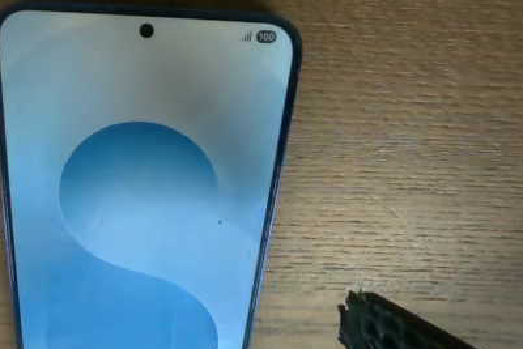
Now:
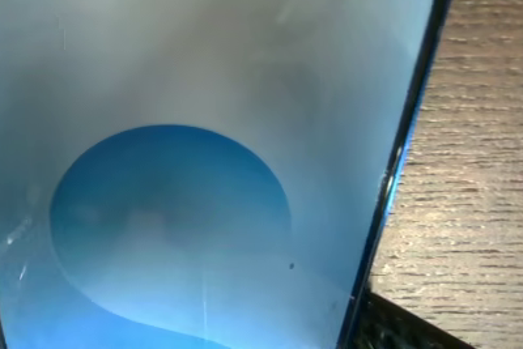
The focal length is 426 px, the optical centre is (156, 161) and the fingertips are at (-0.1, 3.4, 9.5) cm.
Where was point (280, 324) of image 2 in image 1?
[214, 268]
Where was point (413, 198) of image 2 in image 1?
[302, 181]
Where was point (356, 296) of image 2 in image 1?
[264, 245]
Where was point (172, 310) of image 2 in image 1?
[139, 256]
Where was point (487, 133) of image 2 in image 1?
[343, 138]
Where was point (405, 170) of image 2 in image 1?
[295, 161]
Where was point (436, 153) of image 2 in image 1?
[313, 150]
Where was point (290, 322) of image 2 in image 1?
[220, 266]
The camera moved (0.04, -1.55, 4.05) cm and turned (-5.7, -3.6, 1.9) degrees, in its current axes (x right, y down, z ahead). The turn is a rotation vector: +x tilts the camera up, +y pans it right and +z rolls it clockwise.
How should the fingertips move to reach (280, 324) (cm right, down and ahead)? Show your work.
Match in image 1: (214, 268)
Lens distortion: small
With the camera's turn undone = (214, 268) rotated by (5.7, 3.6, -1.9) degrees = (243, 222)
Parallax in y = 222 − 324 = -102 px
Pixels from centre = 222 − 161 = 61 px
Depth = (focal length × move down − pixels from centre × move ahead) / parallax = (426 × (-1.55) − 61 × 4.05) / (-102) = (-660.3 − 247.05) / (-102) = -907.35 / (-102) = 8.9 cm
Right of the camera = (x − centre x) × depth / focal length = (280 − 156) × 8.9 / 426 = 2.6 cm
Down from the camera = (y − centre y) × depth / focal length = (324 − 161) × 8.9 / 426 = 3.4 cm
Offset = (right, down, depth) − fingertips = (2.6, 3.4, 8.9) − (-0.1, 3.4, 9.5) = (2.7, 0.0, -0.6) cm
Between the fingers? maybe
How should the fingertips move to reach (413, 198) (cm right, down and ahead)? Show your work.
Match in image 1: (302, 181)
Lens distortion: small
With the camera's turn undone = (302, 181) rotated by (5.7, 3.6, -1.9) degrees = (333, 133)
Parallax in x = 333 − 413 = -80 px
Pixels from centre = 333 − 156 = 177 px
Depth = (focal length × move right − pixels from centre × move ahead) / parallax = (426 × 0.04 − 177 × 4.05) / (-80) = (17.04 − 716.85) / (-80) = -699.81 / (-80) = 8.7 cm
Right of the camera = (x − centre x) × depth / focal length = (413 − 156) × 8.7 / 426 = 5.2 cm
Down from the camera = (y − centre y) × depth / focal length = (198 − 161) × 8.7 / 426 = 0.8 cm
Offset = (right, down, depth) − fingertips = (5.2, 0.8, 8.7) − (-0.1, 3.4, 9.5) = (5.3, -2.6, -0.8) cm
Between the fingers? no
